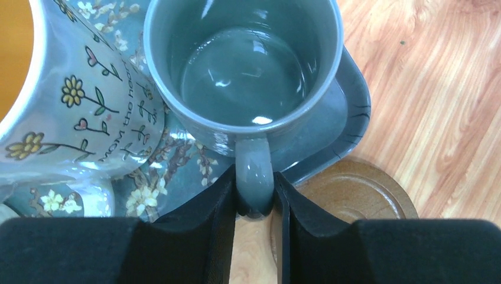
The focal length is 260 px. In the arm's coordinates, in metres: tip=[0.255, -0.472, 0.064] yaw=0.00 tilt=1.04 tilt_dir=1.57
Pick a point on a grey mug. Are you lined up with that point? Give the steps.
Grey mug: at (245, 65)
Going straight down, the gripper lands at: (253, 176)
Offset right in the picture ≈ -0.007 m
Offset up in the picture ≈ 0.077 m
Picture right, in the arm's axes = (cos(yaw), sin(yaw)) = (cos(0.00), sin(0.00)) = (1.000, 0.000)
Picture up, in the arm's axes = (-sin(yaw), cos(yaw)) = (0.000, 1.000)
Move = offset right · picture right + offset up · picture up = -0.007 · (1.000, 0.000) + 0.077 · (0.000, 1.000) = (-0.007, 0.077) m
Target = tip + move = (0.255, -0.472) + (-0.007, 0.077) = (0.248, -0.395) m
Length of the move = √((-0.007)² + 0.077²) = 0.077 m
Lined up (within 0.02 m)? 0.077 ≥ 0.02, so no
